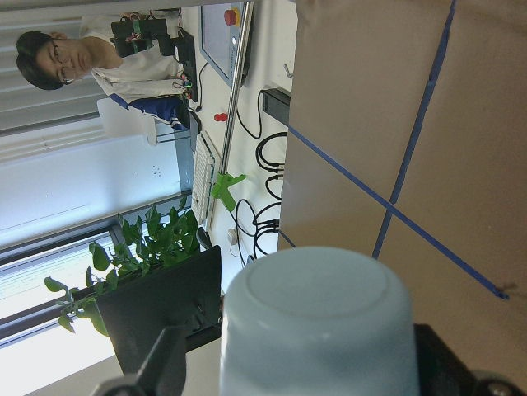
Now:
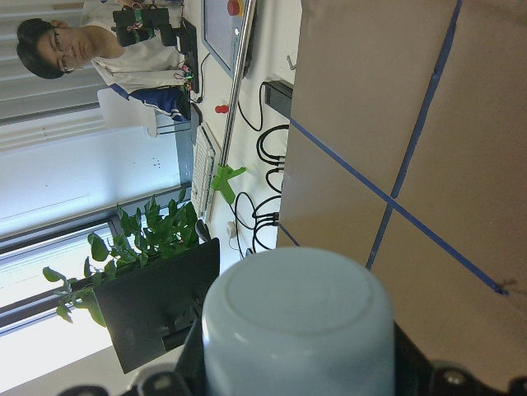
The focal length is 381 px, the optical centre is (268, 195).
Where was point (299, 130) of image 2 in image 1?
[297, 137]
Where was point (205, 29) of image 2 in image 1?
[203, 38]
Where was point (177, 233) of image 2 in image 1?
[178, 241]
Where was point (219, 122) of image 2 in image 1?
[218, 130]
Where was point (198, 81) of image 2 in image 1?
[196, 90]
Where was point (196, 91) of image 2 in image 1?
[195, 100]
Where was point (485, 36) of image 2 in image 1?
[478, 43]
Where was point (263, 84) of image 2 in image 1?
[261, 92]
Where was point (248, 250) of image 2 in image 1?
[249, 257]
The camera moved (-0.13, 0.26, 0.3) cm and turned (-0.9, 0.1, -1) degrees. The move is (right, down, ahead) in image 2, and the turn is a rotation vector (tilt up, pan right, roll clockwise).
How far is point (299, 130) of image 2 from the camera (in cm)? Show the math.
In image 1: (297, 137)
Lens distortion: small
With the camera's turn undone = (297, 137) rotated by (0.9, -0.1, 1) degrees = (297, 131)
Parallax in x = 297 - 299 = -2 px, too small to triangulate
Estimated depth ≈ 63.0 cm
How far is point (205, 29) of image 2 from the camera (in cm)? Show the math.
In image 1: (203, 38)
Lens distortion: small
With the camera's turn undone = (203, 38) rotated by (0.9, -0.1, 1) degrees = (205, 30)
Parallax in y = 30 - 29 = 1 px, too small to triangulate
Estimated depth ≈ 94.4 cm
